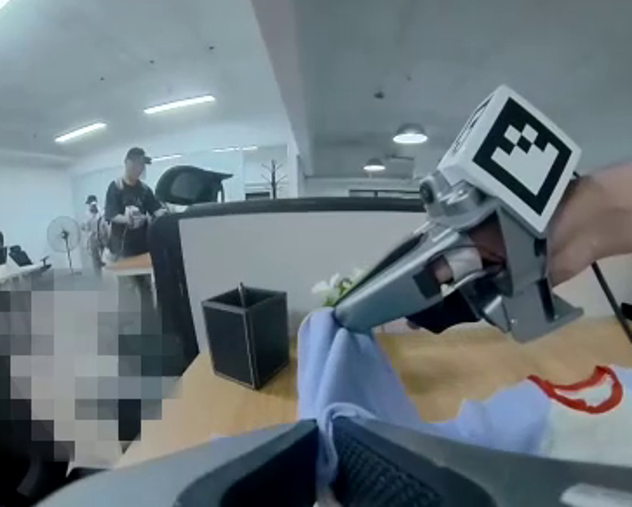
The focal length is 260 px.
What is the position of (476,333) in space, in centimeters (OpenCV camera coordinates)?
(32.9, 15.6, 47.1)

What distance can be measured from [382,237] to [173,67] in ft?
15.792

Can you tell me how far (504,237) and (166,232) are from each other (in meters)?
0.537

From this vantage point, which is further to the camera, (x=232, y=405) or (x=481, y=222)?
(x=232, y=405)

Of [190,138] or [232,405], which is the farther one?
[190,138]

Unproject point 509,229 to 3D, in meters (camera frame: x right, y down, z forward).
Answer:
(0.112, -0.017, 0.135)

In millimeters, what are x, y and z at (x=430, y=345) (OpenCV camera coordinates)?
(211, 164, 436)

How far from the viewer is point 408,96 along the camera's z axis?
4435 mm

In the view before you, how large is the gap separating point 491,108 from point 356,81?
15.954ft

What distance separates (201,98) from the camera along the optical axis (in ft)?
13.214

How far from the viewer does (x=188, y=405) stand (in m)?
0.287

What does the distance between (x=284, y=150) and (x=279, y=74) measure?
9.466 feet

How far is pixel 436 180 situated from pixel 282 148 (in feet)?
16.651

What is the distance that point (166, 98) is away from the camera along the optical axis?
13.617 ft

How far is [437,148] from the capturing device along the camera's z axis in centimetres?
604.4

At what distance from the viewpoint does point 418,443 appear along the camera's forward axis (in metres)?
0.067

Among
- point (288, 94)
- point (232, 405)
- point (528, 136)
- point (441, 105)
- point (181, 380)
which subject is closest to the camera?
point (528, 136)

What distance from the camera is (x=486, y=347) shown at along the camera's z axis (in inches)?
16.25

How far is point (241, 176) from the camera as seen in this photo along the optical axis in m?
4.878

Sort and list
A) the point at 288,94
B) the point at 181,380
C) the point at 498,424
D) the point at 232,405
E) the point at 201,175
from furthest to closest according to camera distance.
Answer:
the point at 288,94 → the point at 201,175 → the point at 181,380 → the point at 232,405 → the point at 498,424

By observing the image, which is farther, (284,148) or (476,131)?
(284,148)

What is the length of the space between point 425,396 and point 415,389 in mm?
19

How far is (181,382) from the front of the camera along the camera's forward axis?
336 millimetres
